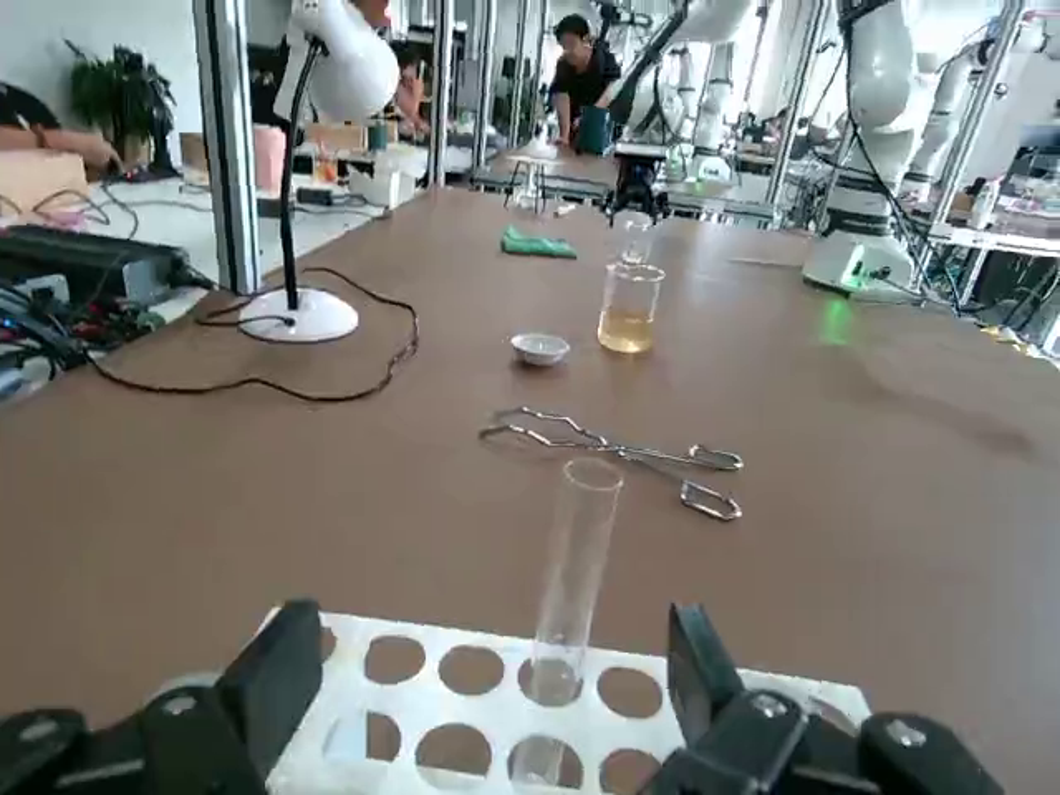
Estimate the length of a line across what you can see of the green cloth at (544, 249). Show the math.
True span ≈ 15.8 cm
Endpoints: (502, 237), (574, 258)
Span in the image = √((574 - 502)² + (258 - 237)²) = 75 px
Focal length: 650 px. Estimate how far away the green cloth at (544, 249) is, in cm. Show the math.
Distance = focal length · true span / span in the image = 650 · 15.8 / 75 = 136.9 cm
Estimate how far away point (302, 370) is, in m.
0.667
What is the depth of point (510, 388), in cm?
67.9
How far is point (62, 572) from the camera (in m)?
0.375
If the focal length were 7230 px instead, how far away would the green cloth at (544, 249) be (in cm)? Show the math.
Distance = focal length · true span / span in the image = 7230 · 15.8 / 75 = 1523.1 cm
